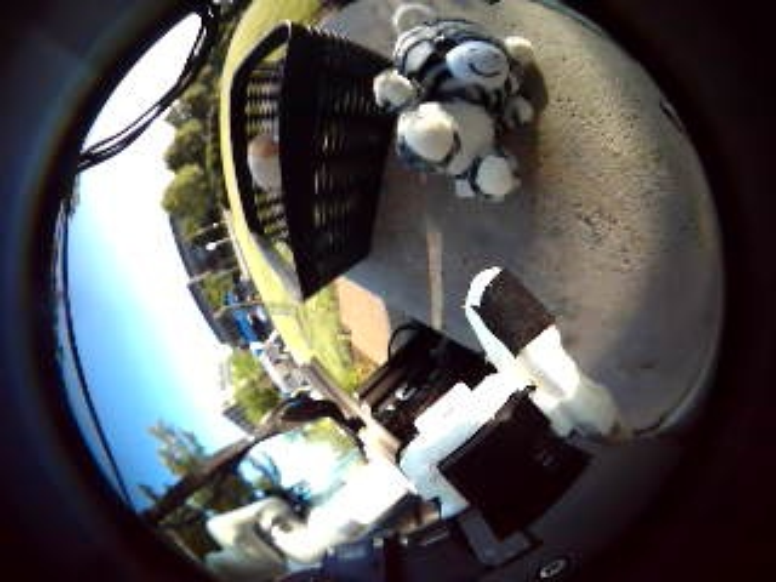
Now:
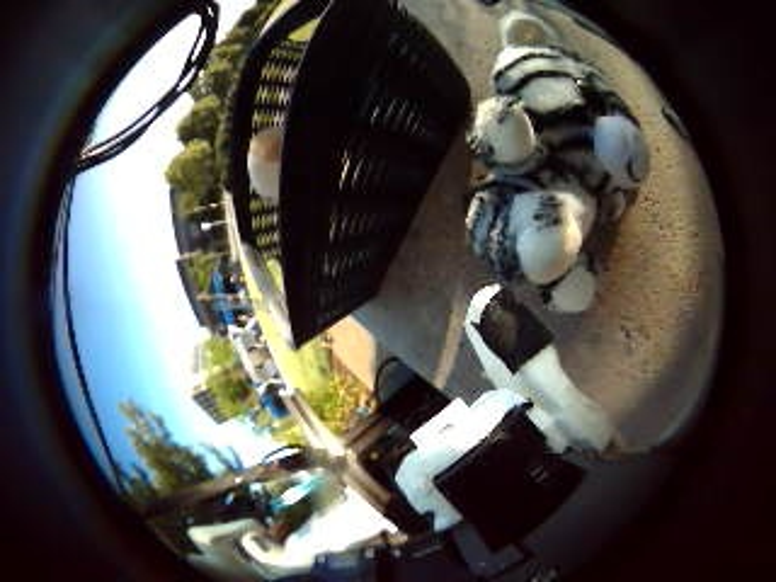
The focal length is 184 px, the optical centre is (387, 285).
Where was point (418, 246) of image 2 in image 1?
[391, 197]
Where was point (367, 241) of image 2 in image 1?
[346, 194]
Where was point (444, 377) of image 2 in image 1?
[439, 314]
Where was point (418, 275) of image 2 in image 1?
[396, 221]
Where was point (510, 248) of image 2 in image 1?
[404, 144]
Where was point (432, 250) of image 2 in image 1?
[402, 197]
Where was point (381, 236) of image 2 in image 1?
[358, 191]
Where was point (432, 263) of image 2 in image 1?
[404, 207]
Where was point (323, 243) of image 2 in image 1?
[312, 193]
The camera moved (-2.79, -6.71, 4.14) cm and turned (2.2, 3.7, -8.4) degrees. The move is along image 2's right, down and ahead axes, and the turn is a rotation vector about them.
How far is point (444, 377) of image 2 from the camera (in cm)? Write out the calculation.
In image 1: (439, 314)
Lens distortion: too large to triangulate
Estimated depth ≈ 24.8 cm
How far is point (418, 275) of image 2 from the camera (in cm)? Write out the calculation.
In image 1: (396, 221)
Lens distortion: small
Without the rotation = (396, 221) rotated by (-2.2, -3.7, 8.4) degrees = (393, 230)
Disparity in y = 230 - 275 = -45 px
Pixels from centre = 230 - 285 = -55 px
Depth = (focal length * move down - pixels from centre * move ahead) / disparity = (184 * (-6.71) - (-55) * 4.14) / (-45) = (-1234.64 - (-227.7)) / (-45) = -1006.94 / (-45) = 22.4 cm
